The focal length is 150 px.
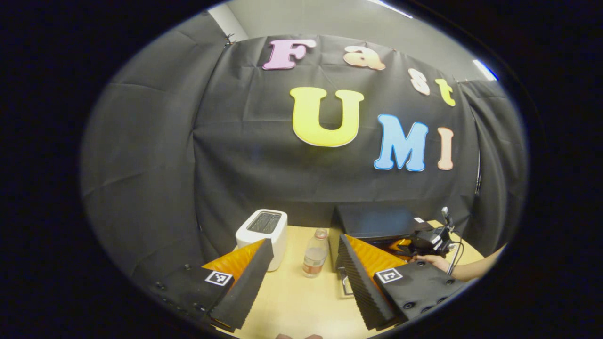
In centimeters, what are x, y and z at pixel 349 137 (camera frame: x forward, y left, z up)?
(64.5, -21.5, 18.3)

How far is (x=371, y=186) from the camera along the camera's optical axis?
705 mm

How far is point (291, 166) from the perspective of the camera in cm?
68.8

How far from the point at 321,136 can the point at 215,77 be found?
0.717 meters

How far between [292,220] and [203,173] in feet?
1.882

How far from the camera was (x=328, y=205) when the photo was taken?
731mm

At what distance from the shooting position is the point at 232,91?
0.614 metres

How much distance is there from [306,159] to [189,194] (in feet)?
2.067

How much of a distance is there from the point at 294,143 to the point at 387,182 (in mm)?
524

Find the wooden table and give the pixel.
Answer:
(301, 306)

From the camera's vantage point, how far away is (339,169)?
686 millimetres

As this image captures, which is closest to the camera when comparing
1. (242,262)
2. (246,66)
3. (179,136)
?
(242,262)

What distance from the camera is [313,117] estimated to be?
2.102 ft

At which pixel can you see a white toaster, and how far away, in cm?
[264, 233], 40.7 cm

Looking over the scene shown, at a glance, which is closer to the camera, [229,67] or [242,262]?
[242,262]

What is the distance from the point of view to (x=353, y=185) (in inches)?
27.73

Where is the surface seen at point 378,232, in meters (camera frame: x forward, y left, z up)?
(0.386, -0.234, -0.206)

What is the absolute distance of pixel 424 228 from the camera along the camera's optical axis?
36.2cm
